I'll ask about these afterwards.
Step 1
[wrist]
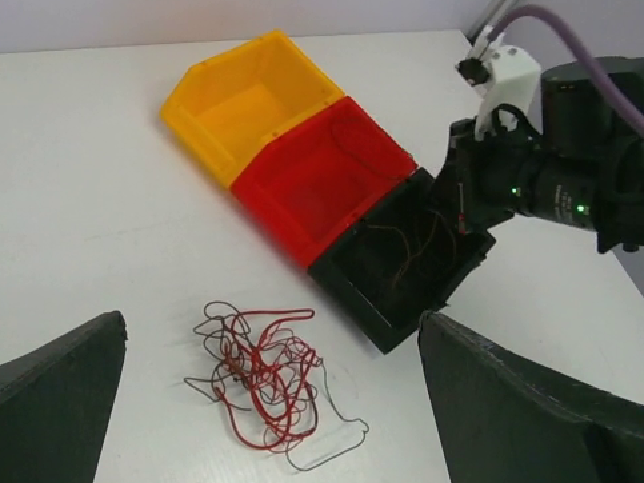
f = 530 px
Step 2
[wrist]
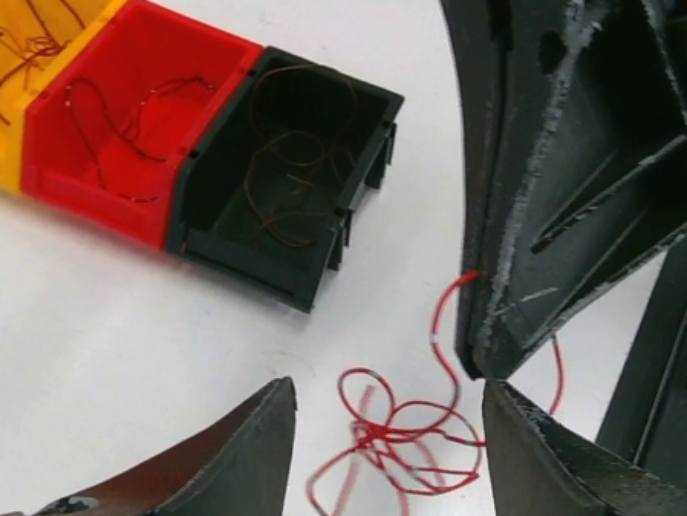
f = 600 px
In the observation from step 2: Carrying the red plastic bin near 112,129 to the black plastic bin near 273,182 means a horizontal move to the right in the frame.
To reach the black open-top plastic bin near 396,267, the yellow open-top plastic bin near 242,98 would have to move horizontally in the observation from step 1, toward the right.
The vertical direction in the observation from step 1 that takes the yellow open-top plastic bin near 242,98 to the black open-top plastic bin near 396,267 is down.
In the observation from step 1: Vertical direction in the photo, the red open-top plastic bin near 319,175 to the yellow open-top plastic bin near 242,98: up.
